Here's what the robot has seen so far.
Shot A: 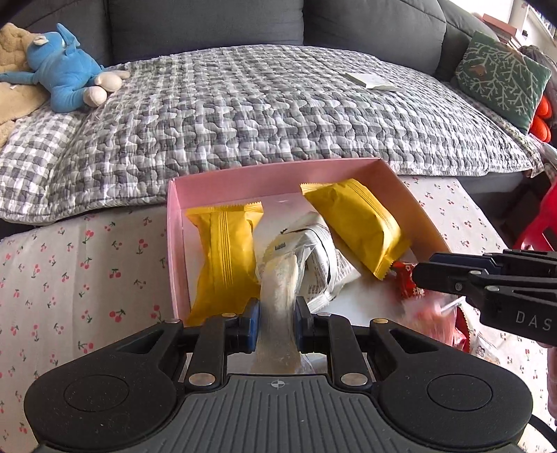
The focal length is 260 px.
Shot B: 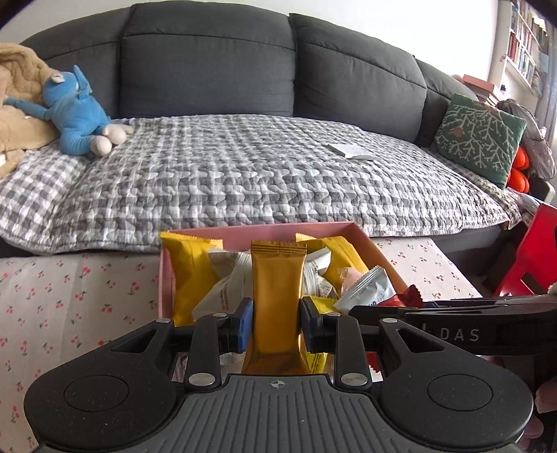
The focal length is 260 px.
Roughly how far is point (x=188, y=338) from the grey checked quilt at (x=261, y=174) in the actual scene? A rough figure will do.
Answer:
0.33 m
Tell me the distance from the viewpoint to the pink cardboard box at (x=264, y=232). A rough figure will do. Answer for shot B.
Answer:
0.32 m
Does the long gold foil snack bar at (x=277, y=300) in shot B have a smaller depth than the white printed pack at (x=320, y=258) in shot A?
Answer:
yes
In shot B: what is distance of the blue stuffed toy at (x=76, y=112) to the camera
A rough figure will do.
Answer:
0.40 m
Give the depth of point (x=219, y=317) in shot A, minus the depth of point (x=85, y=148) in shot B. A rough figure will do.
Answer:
-0.32 m
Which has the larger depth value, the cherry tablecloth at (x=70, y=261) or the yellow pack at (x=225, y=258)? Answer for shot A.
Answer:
the cherry tablecloth
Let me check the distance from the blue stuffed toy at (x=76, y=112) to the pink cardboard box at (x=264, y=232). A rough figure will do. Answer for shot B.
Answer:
0.54 m
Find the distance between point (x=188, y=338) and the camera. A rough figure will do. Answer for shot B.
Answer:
0.09 m
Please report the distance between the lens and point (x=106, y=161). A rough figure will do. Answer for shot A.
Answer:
0.26 m
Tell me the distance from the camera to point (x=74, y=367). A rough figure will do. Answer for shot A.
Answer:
0.05 m
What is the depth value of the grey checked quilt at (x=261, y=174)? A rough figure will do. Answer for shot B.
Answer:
0.39 m
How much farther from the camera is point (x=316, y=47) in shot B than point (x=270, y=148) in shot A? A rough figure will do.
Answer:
0.41 m
